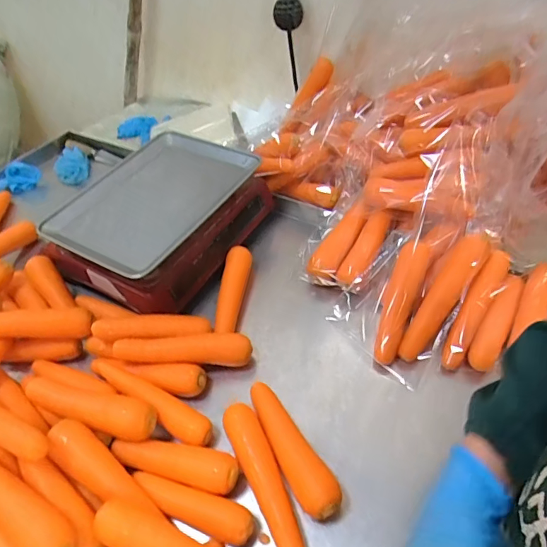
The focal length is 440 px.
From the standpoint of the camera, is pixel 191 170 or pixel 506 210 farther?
pixel 191 170

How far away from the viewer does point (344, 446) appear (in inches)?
20.85

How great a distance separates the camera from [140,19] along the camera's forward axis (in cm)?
106.6

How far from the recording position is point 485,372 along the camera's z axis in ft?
1.865

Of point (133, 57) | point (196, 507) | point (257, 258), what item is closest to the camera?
point (196, 507)

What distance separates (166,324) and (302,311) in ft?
0.679

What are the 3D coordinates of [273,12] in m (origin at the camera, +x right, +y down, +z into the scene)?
(-0.001, -0.503, 0.840)

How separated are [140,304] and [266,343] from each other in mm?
196

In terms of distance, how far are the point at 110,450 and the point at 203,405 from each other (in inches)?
4.99

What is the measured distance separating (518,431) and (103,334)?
51.5 centimetres

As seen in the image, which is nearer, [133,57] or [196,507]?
[196,507]

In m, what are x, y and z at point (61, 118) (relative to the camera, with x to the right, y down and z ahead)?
(-0.761, -0.556, 1.564)

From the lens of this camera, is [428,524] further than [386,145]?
No

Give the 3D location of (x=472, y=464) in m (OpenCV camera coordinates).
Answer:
(0.141, 0.135, 0.309)

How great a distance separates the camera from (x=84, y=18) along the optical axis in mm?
1177

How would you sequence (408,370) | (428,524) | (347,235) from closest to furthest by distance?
(428,524)
(408,370)
(347,235)

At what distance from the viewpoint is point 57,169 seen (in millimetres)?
1004

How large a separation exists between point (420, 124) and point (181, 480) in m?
0.631

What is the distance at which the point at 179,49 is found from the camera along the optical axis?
106.9cm

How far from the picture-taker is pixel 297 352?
24.97 inches

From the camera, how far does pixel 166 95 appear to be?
1.197 metres

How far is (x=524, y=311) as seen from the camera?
629 mm

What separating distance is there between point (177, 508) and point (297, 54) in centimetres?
83.3
